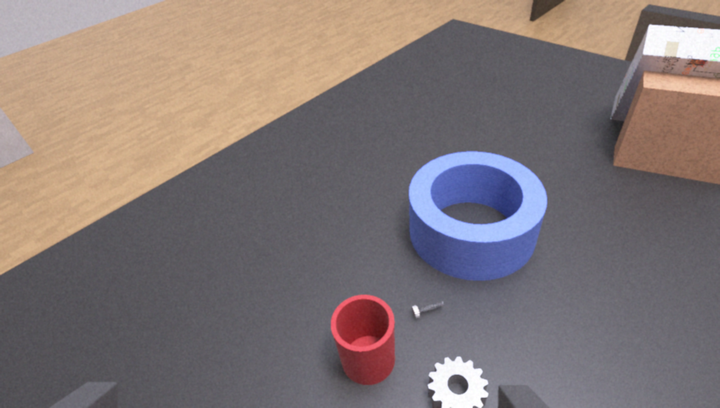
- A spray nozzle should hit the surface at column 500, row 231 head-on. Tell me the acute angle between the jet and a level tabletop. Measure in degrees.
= 90
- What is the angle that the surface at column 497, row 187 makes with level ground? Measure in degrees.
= 90
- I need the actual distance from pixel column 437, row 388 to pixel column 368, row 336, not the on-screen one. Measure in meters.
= 0.066
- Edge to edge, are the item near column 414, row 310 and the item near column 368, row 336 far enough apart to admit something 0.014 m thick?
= yes
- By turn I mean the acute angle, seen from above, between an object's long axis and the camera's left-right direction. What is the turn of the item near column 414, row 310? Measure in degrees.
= 16
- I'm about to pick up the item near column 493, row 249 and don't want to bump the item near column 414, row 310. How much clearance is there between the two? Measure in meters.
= 0.030
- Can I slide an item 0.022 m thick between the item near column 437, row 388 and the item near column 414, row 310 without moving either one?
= yes
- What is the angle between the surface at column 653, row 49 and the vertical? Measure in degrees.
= 58
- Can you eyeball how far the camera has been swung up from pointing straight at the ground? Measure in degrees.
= 47
